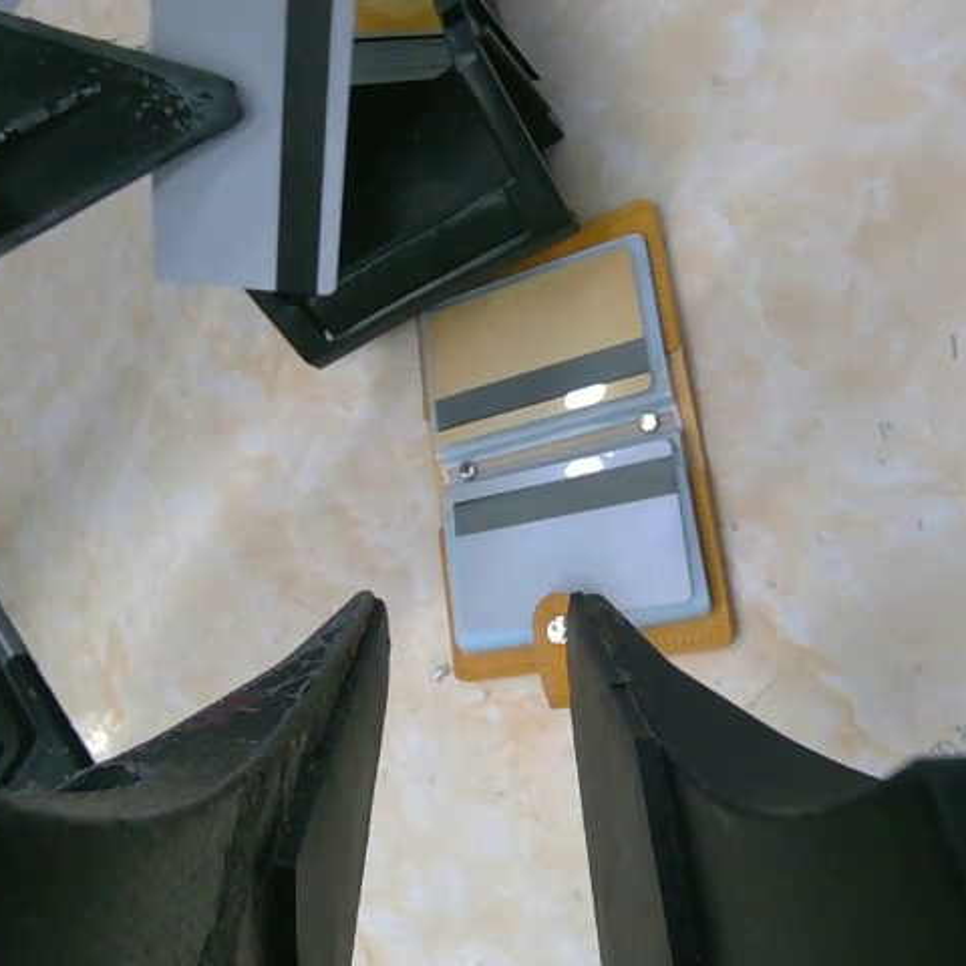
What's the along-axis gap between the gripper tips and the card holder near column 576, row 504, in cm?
11.0 centimetres.
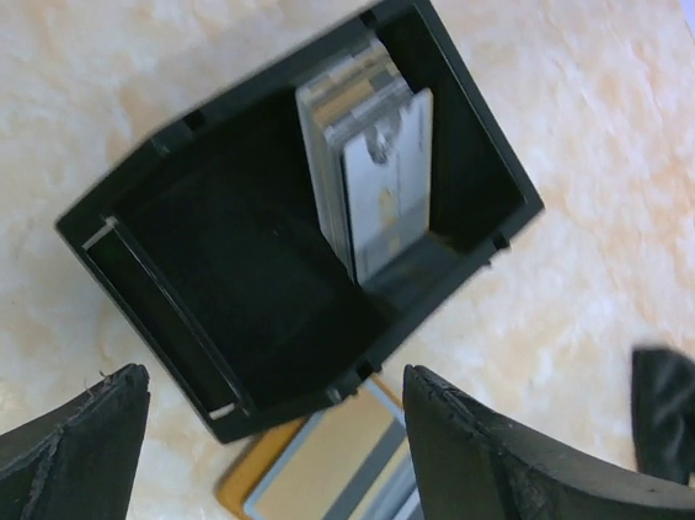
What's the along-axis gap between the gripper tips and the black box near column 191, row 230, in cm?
11.2 centimetres.
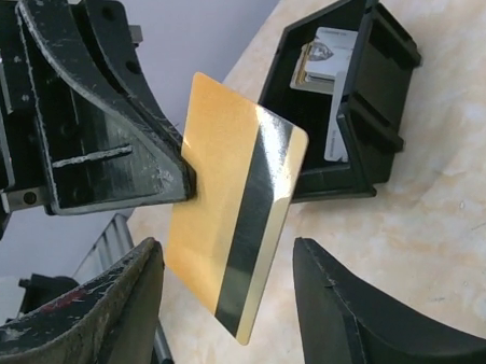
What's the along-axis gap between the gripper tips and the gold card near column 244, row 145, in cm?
2.6 centimetres.
